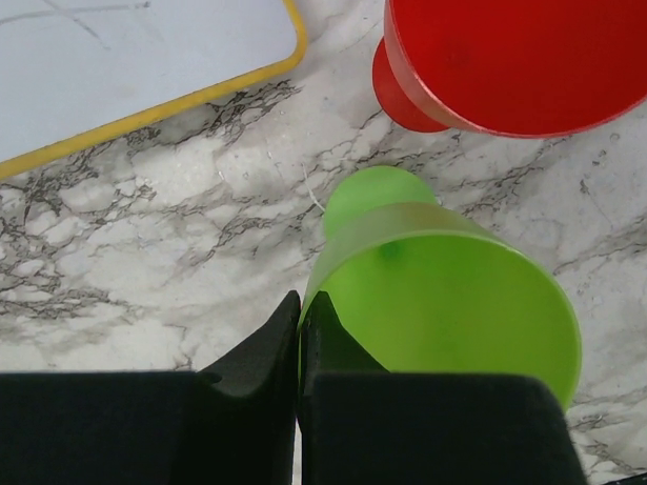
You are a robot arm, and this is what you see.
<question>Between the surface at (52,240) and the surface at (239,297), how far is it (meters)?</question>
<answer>0.142 m</answer>
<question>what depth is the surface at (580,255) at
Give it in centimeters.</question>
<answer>28.7 cm</answer>
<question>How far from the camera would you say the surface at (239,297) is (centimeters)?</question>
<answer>30.4 cm</answer>
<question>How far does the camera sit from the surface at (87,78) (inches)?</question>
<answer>7.2 in</answer>
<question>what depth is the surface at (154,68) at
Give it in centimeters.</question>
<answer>19.6 cm</answer>
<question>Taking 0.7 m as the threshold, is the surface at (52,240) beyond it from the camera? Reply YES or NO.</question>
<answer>NO</answer>
